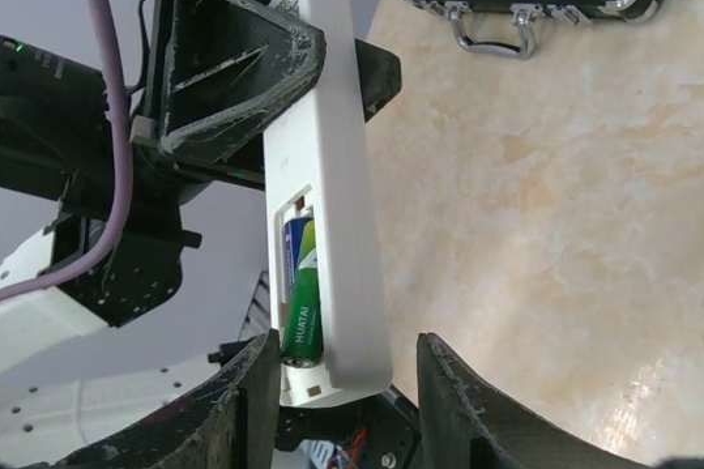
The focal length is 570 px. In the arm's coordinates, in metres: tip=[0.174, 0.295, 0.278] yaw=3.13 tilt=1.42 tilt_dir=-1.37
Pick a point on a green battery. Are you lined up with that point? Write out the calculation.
Green battery: pixel (303, 344)
Going straight down, the gripper lands at: (353, 345)
Gap right in the picture ~ -0.011 m
Gap up in the picture ~ 0.002 m
Picture right, in the arm's axes = (cos(yaw), sin(yaw)) = (cos(3.13), sin(3.13)) = (-1.000, 0.012)
Picture up, in the arm's axes = (-sin(yaw), cos(yaw)) = (-0.012, -1.000)
Move = gap right * picture right + gap up * picture up = -0.011 * (-1.000, 0.012) + 0.002 * (-0.012, -1.000) = (0.011, -0.002) m
New position = tip + move = (0.174, 0.295) + (0.011, -0.002) = (0.185, 0.293) m
Length of the move = sqrt(0.011**2 + (-0.002)**2) = 0.011 m
Lined up (within 0.02 m)? 0.011 < 0.02, so yes
